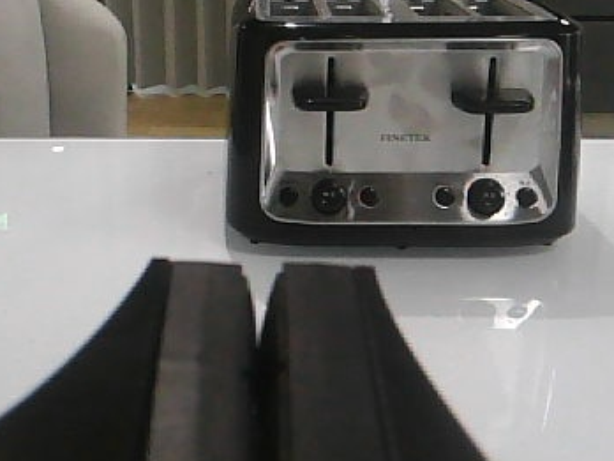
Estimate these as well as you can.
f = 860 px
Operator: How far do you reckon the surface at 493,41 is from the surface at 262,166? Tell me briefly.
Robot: As the crow flies, the surface at 493,41 to the surface at 262,166 is 7.4 inches.
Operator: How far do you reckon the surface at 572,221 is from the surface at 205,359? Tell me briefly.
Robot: As the crow flies, the surface at 572,221 to the surface at 205,359 is 24.1 inches.
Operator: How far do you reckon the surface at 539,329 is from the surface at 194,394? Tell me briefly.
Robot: As the crow flies, the surface at 539,329 to the surface at 194,394 is 19.8 inches.
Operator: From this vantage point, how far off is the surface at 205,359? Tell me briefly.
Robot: The z-distance from the camera to the surface at 205,359 is 3.7 inches.
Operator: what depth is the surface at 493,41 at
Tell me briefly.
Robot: Seen from the camera, the surface at 493,41 lies at a depth of 24.0 inches.
